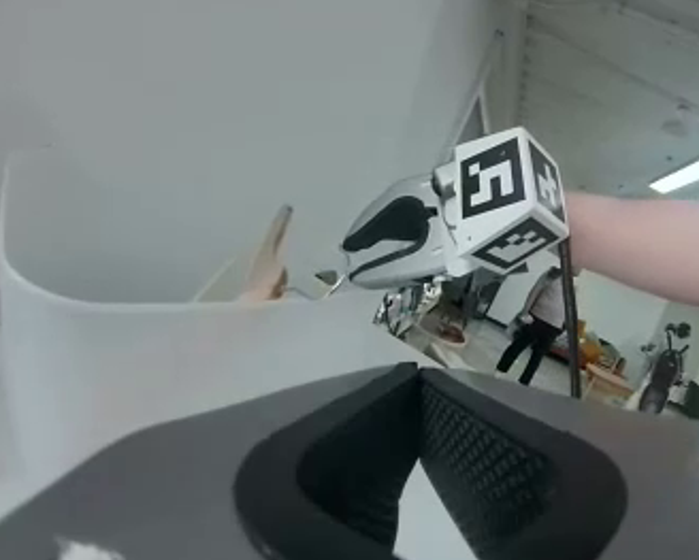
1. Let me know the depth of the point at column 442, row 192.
238 mm
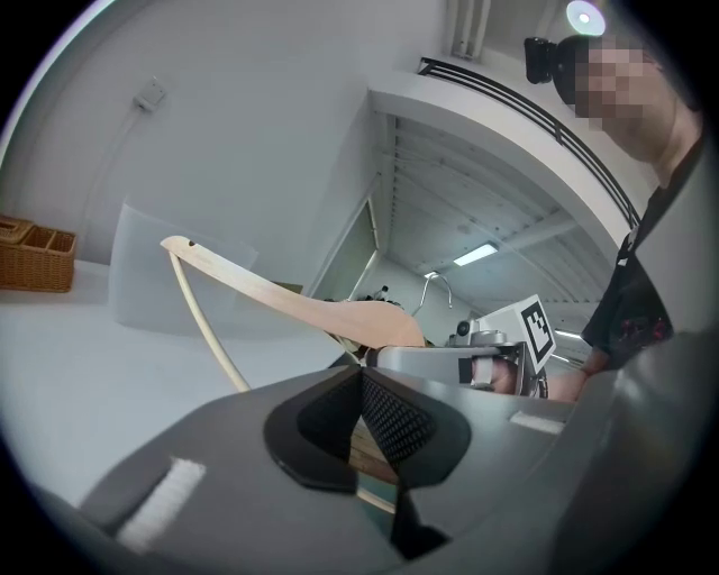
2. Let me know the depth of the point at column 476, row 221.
2127 mm
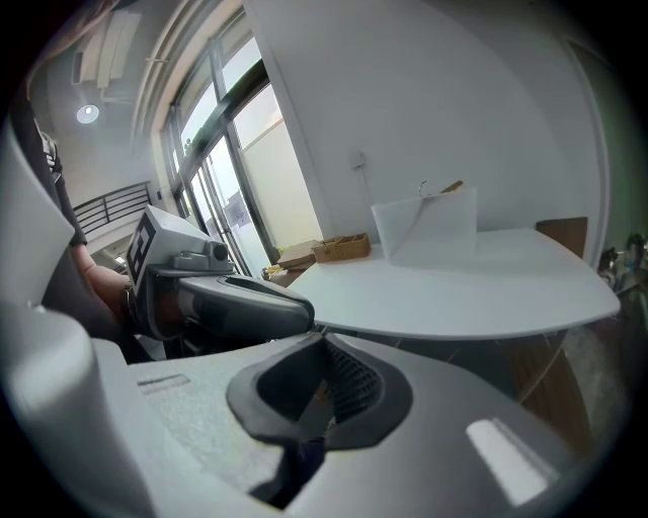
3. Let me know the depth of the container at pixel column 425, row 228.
459 mm
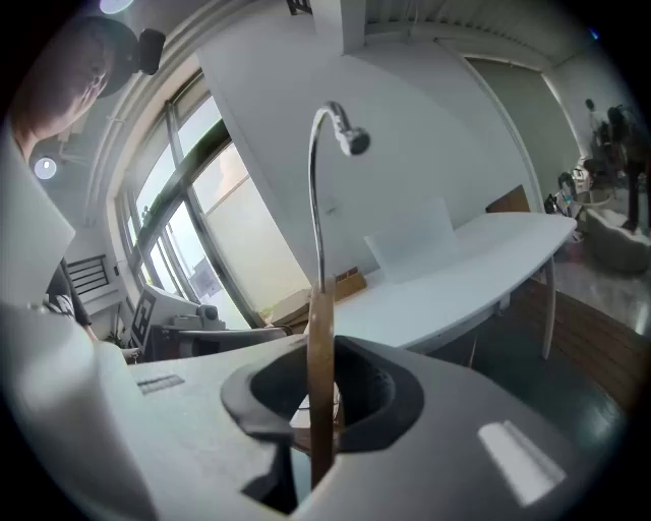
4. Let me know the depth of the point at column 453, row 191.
844 mm
